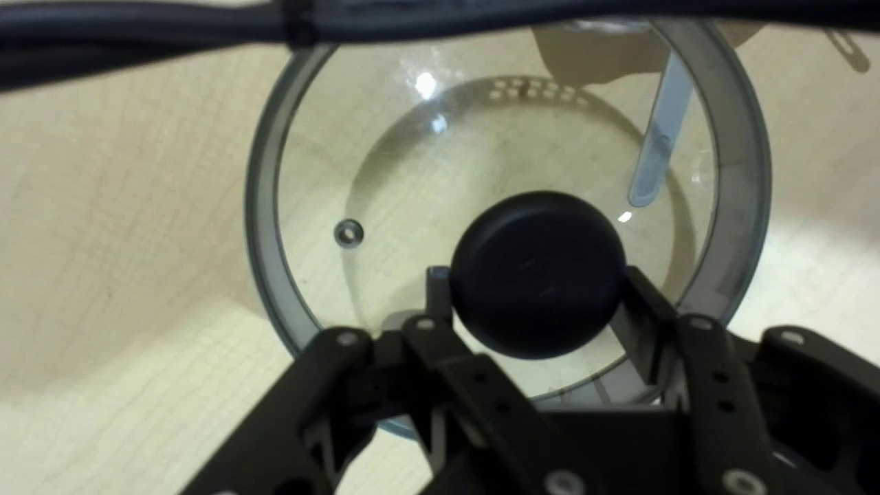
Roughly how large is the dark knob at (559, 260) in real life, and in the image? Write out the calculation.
Physical size: about 5.3 cm
Edge pixels: (465, 324), (612, 226)
Size in the image = sqrt((612 - 465)^2 + (324 - 226)^2) = 177 px
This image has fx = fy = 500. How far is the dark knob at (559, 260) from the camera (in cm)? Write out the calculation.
Depth = focal length * physical size / size in the image = 500 * 5.3 / 177 = 15.0 cm
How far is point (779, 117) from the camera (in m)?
0.315
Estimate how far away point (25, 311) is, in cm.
29.1
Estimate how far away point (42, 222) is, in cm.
27.7
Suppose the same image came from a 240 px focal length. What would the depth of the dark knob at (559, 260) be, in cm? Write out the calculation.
Depth = focal length * physical size / size in the image = 240 * 5.3 / 177 = 7.2 cm
